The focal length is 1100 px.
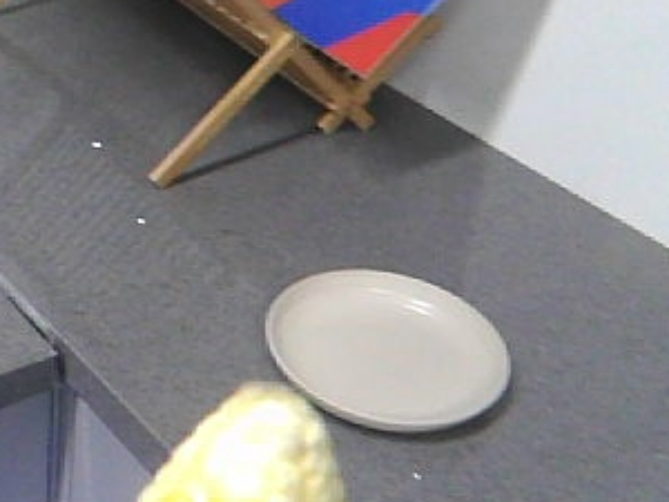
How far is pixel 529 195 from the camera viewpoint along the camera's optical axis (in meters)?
1.134

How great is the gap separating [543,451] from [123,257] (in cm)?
38.2

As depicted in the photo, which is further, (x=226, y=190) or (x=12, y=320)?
(x=226, y=190)

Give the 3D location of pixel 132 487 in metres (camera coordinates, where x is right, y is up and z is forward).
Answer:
(-0.154, -0.183, 0.827)

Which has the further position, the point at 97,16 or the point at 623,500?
the point at 97,16

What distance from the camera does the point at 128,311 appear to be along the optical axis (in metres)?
0.878

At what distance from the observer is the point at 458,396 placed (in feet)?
2.770

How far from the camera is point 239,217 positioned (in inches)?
40.44

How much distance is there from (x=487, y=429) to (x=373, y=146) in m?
0.438

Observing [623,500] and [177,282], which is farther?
[177,282]

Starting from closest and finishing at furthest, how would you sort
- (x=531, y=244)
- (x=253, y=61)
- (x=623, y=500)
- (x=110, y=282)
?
(x=623, y=500), (x=110, y=282), (x=531, y=244), (x=253, y=61)

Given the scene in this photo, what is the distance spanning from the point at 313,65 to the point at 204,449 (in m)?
1.029

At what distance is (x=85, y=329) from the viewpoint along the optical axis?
0.851m

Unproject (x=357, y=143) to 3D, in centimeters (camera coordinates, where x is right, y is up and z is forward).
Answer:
(2.5, 11.3, 118.7)

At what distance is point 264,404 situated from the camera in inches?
4.29

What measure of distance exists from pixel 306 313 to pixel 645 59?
0.429 m

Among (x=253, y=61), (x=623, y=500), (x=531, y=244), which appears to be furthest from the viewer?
(x=253, y=61)

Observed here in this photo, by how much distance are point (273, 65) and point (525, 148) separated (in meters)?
0.304

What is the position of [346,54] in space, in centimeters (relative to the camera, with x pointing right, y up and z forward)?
(1.1, 17.6, 101.4)

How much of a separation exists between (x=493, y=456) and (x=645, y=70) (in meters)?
0.457

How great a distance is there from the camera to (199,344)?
2.813ft

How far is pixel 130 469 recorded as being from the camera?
0.826m

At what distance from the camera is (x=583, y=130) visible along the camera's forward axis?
3.781 ft
